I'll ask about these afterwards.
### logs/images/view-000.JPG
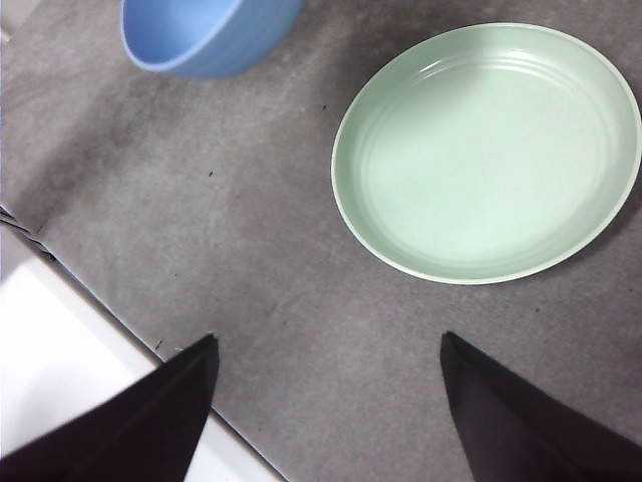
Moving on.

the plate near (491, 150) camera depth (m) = 0.33
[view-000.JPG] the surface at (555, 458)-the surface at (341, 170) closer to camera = surface at (555, 458)
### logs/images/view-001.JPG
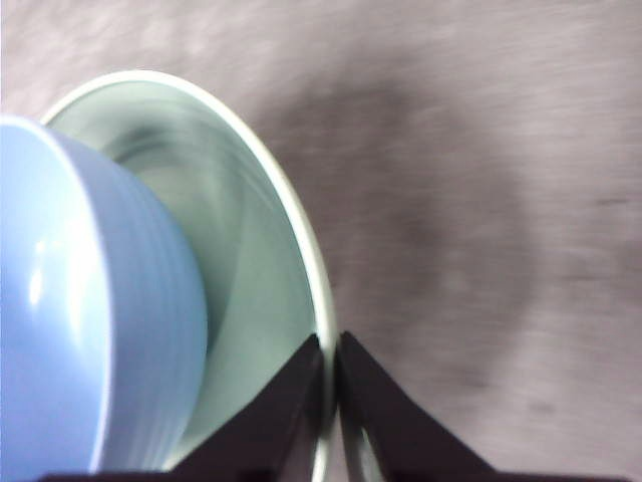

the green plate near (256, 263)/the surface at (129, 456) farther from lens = green plate near (256, 263)
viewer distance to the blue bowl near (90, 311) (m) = 0.17
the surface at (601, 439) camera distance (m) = 0.16
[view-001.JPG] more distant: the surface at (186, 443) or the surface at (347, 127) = surface at (347, 127)
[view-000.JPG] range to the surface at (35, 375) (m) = 0.41
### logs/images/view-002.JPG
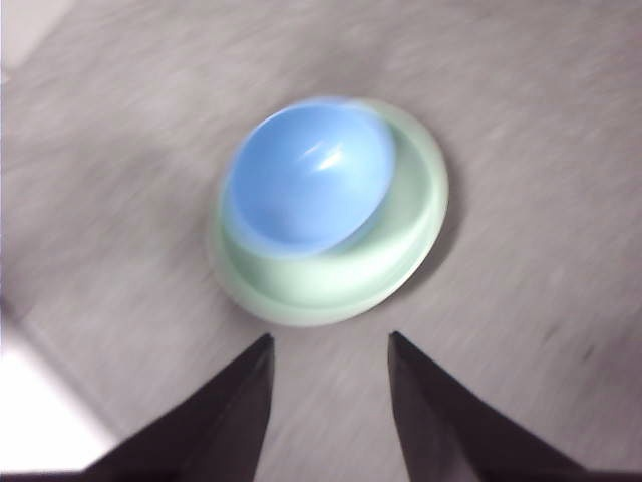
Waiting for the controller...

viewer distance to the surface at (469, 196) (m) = 0.36
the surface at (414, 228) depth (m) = 0.36
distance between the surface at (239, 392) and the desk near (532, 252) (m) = 0.29
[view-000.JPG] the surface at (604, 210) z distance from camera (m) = 0.27
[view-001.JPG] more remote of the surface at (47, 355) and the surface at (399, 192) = surface at (399, 192)
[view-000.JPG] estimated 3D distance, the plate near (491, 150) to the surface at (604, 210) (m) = 0.09
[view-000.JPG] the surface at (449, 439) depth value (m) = 0.27
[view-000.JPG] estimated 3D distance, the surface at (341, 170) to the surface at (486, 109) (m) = 0.12
